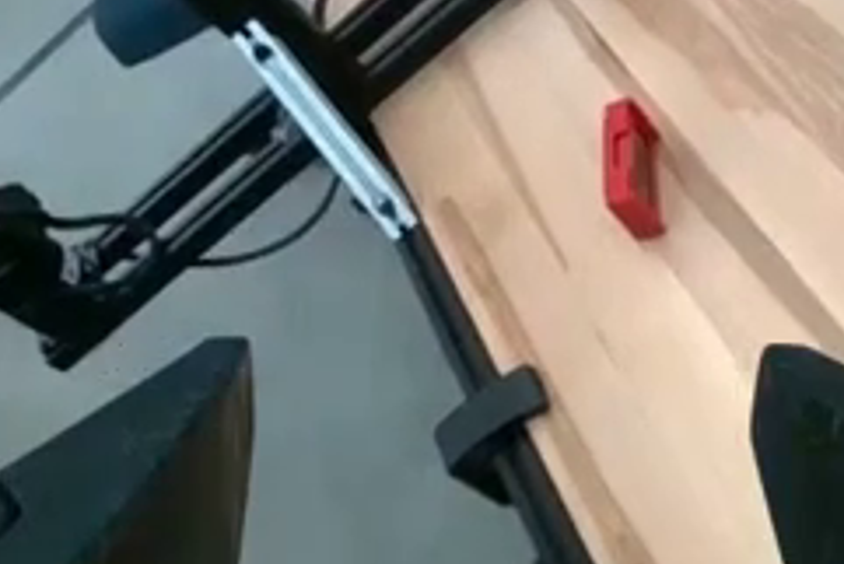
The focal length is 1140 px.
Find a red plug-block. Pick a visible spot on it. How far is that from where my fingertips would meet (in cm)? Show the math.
Where the fingertips would meet: at (511, 390), depth ≈ 10.9 cm
Red plug-block: at (628, 134), depth ≈ 55.3 cm
Ahead = object depth − fingertip depth = 55.3 − 10.9 = 44.4 cm
Right of the fingertips ≈ 10.0 cm
Down from the fingertips ≈ -4.9 cm
Total distance = √(ahead² + right² + down²) = √(44.4² + 10.0² + (-4.9)²) = 45.8 cm
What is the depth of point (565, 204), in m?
0.599
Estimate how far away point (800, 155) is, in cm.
52.7
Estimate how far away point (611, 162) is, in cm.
55.1
